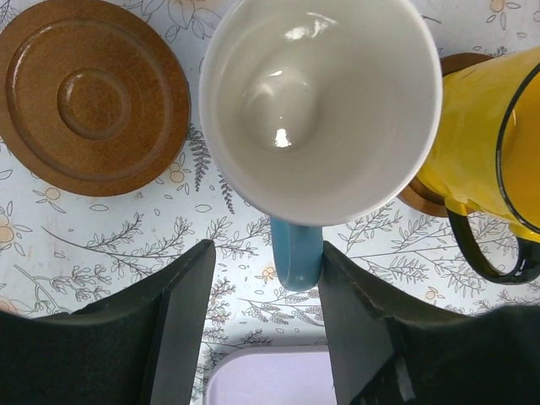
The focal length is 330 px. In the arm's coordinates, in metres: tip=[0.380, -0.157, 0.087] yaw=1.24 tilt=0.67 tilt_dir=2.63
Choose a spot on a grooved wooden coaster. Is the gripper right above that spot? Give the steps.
Grooved wooden coaster: at (94, 94)
Spot straight below the gripper: (249, 209)
Offset right in the image ≈ -0.090 m
Offset up in the image ≈ 0.073 m
Image right, in the arm's axes = (cos(yaw), sin(yaw)) = (cos(1.24), sin(1.24)) = (0.325, 0.946)
Image up, in the arm's axes = (-sin(yaw), cos(yaw)) = (-0.946, 0.325)
Move = offset right × image right + offset up × image up = -0.090 × (0.325, 0.946) + 0.073 × (-0.946, 0.325) = (-0.098, -0.061) m
New position = tip + move = (0.380, -0.157) + (-0.098, -0.061) = (0.282, -0.218) m
Length of the move = √((-0.098)² + (-0.061)²) = 0.115 m
Lined up (within 0.02 m)? 0.115 ≥ 0.02, so no
